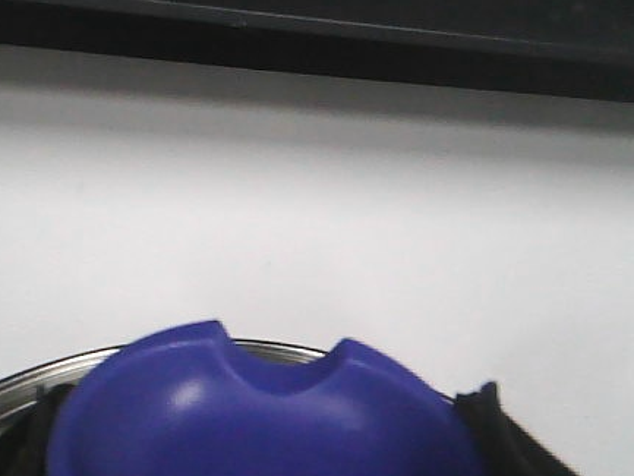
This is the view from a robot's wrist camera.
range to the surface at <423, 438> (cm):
10.8
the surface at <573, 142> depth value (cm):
42.6
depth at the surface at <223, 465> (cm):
10.5
